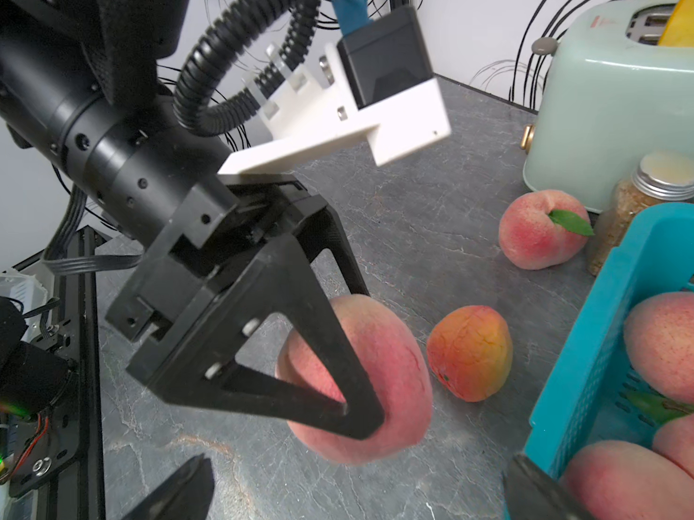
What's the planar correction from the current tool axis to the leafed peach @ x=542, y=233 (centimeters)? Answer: right: 17.0 centimeters, then down: 2.3 centimeters
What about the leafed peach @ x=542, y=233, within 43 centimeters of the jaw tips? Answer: yes
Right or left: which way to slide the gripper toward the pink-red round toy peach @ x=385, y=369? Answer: right
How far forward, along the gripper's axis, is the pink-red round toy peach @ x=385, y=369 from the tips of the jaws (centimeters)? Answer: 3.4 centimeters
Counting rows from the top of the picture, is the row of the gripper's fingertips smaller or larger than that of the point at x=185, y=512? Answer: smaller
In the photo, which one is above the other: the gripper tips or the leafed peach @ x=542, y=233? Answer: the leafed peach @ x=542, y=233
